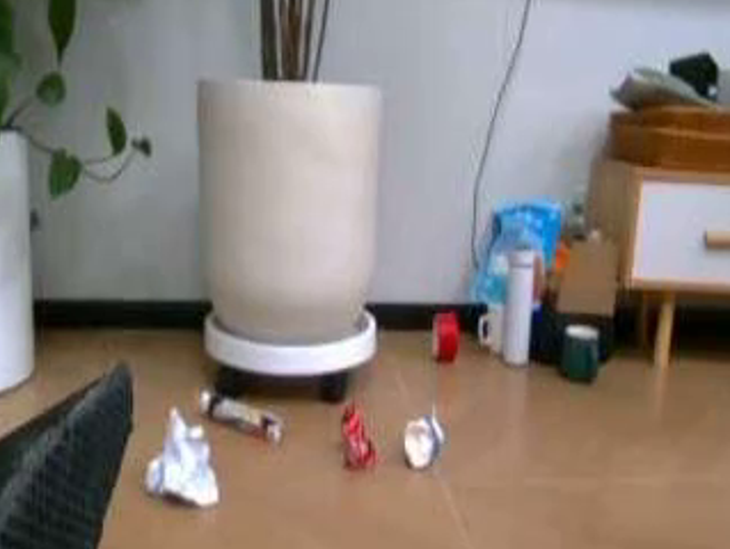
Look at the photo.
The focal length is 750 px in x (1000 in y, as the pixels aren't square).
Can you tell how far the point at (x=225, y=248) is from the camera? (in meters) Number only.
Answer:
1.57
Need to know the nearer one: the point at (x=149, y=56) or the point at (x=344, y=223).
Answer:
point at (x=344, y=223)
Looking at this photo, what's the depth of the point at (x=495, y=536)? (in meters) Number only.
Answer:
1.15
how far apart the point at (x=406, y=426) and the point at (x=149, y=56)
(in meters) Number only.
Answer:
1.05
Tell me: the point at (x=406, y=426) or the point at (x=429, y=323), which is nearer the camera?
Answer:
point at (x=406, y=426)
